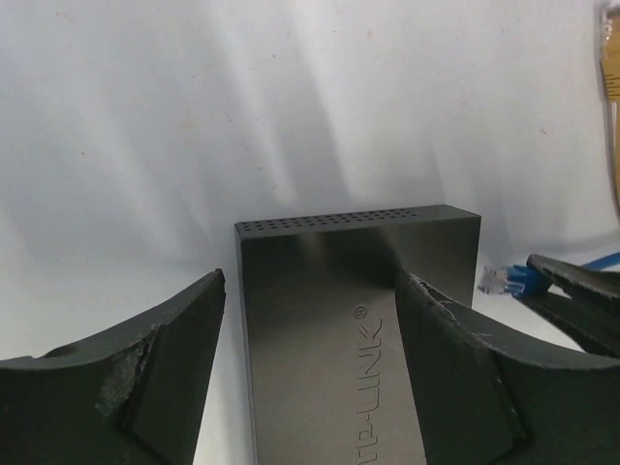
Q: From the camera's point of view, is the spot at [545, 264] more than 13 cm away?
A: yes
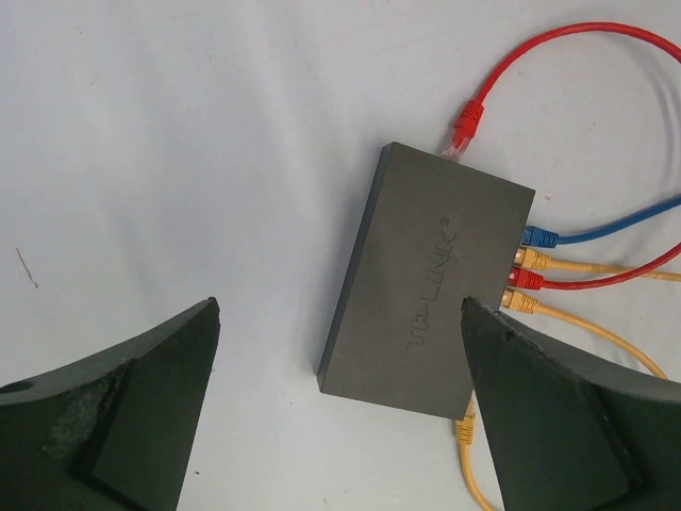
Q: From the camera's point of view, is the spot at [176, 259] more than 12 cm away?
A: yes
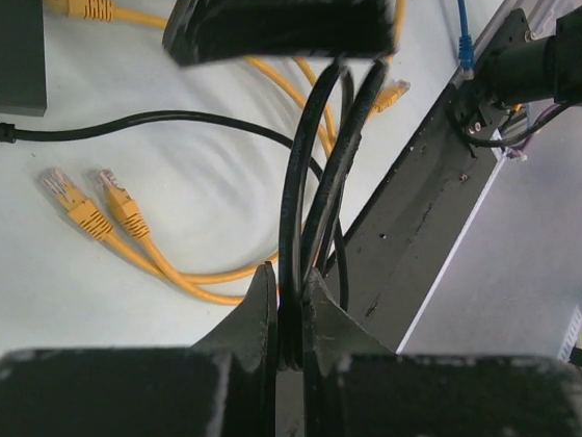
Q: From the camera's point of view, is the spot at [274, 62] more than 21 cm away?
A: yes
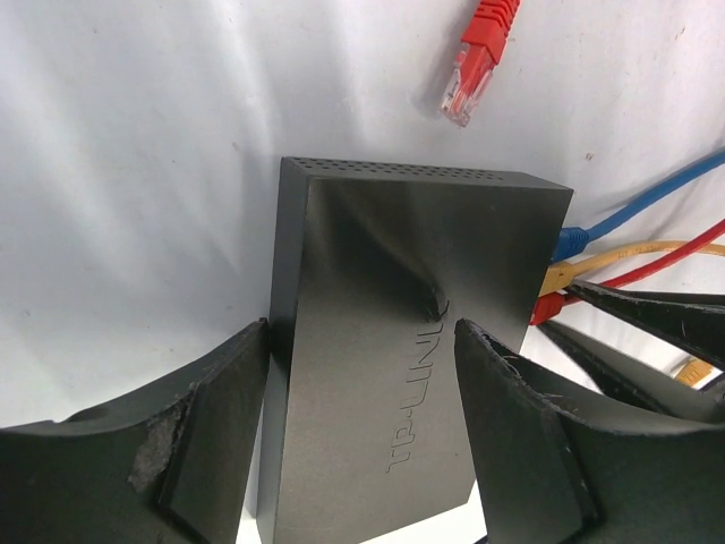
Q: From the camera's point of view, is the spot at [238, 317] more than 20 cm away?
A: no
